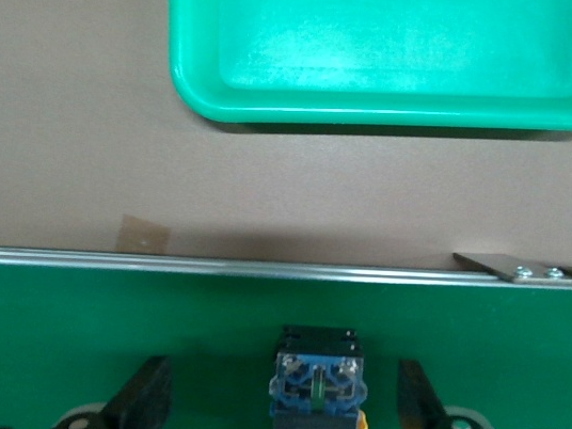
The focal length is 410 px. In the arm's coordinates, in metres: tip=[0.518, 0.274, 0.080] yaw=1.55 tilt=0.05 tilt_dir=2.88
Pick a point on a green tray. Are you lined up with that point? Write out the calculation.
Green tray: at (527, 46)
Spot straight below the gripper: (288, 372)
Offset right in the picture ~ 0.138 m
Offset up in the picture ~ 0.154 m
Picture right, in the arm's axes = (cos(yaw), sin(yaw)) = (cos(1.55), sin(1.55)) = (0.021, 1.000)
Picture up, in the arm's axes = (-sin(yaw), cos(yaw)) = (-1.000, 0.021)
Move = offset right * picture right + offset up * picture up = 0.138 * (0.021, 1.000) + 0.154 * (-1.000, 0.021) = (-0.151, 0.141) m
Target = tip + move = (0.518, 0.274) + (-0.151, 0.141) = (0.367, 0.415) m
Length of the move = sqrt((-0.151)**2 + 0.141**2) = 0.207 m
Lined up (within 0.02 m)? 0.207 >= 0.02, so no
